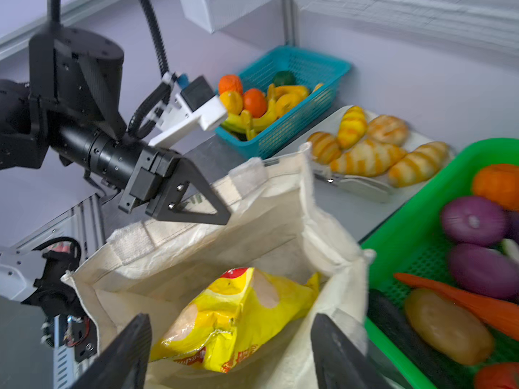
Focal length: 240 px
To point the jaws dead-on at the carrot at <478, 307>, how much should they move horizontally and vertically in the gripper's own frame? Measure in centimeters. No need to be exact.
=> right by 32, then down by 18
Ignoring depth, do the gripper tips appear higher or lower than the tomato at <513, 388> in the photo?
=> higher
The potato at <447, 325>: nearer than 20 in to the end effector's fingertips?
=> yes
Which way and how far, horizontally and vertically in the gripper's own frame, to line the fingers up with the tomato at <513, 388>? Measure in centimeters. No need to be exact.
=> right by 29, then down by 19
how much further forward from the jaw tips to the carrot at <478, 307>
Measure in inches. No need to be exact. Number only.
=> 6
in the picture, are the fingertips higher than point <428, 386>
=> yes
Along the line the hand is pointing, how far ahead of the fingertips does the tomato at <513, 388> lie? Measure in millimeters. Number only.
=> 71
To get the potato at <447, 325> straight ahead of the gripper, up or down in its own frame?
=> down
